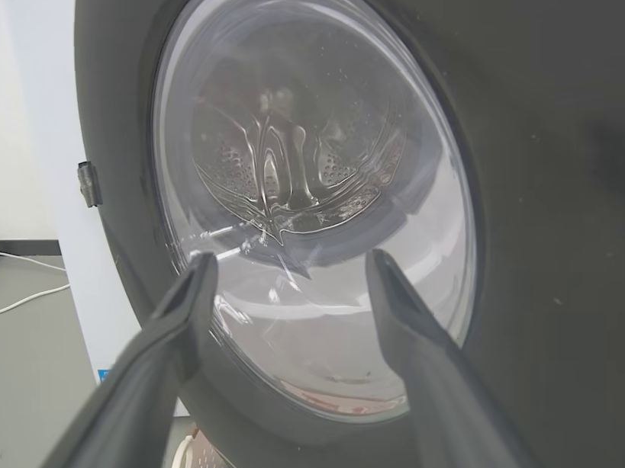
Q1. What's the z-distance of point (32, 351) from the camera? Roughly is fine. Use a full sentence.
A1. The estimated depth of point (32, 351) from the camera is 76 cm.

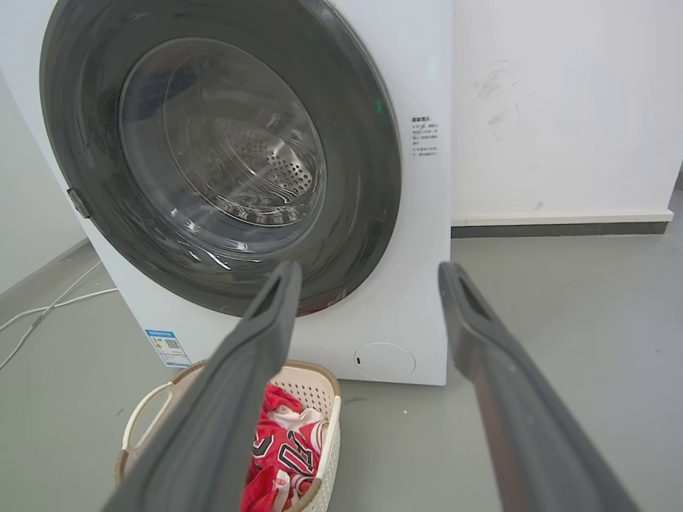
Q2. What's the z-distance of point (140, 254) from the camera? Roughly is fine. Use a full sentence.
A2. The estimated depth of point (140, 254) from the camera is 58 cm.

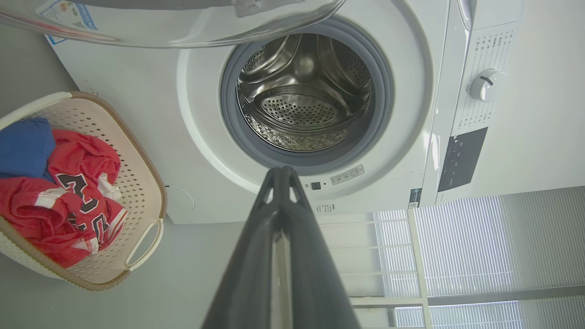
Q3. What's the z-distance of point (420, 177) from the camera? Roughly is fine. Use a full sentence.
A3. The estimated depth of point (420, 177) from the camera is 52 cm.

